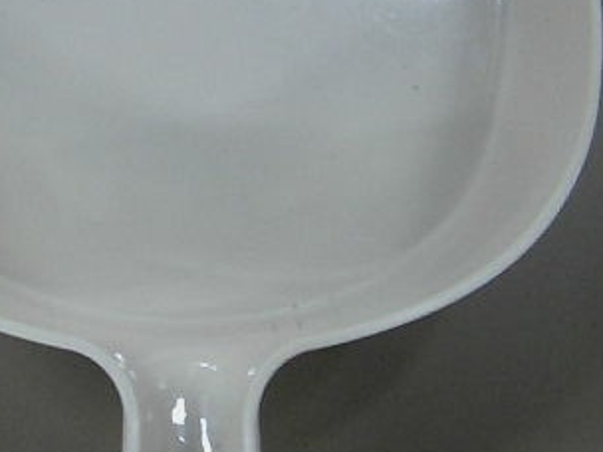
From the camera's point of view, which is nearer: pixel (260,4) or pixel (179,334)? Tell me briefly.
Pixel (179,334) is closest.
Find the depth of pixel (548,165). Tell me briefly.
It's roughly 0.265 meters from the lens.
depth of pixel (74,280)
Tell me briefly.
Around 0.268 meters.
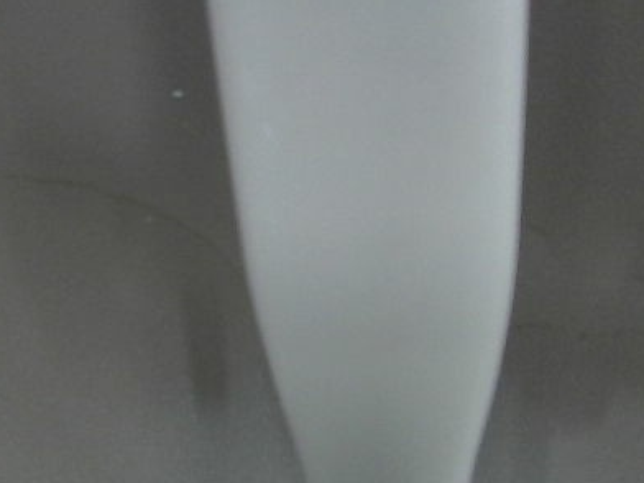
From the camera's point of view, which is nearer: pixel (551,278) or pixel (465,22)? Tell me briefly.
Pixel (465,22) is closest.
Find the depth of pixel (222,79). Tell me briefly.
It's roughly 0.146 meters from the lens.
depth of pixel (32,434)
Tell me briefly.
Around 0.183 meters.
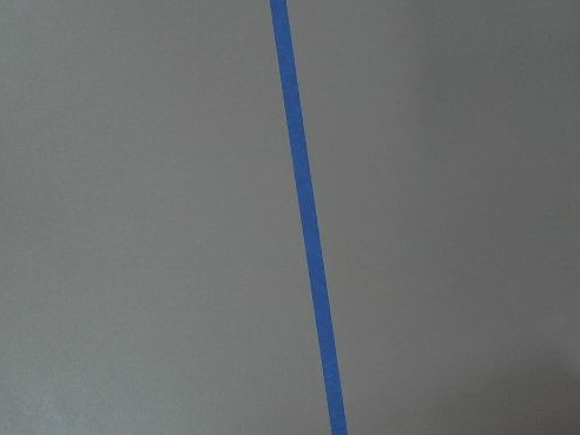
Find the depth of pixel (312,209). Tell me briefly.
It's roughly 0.338 meters from the lens.
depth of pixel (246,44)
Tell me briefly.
Around 0.328 meters.
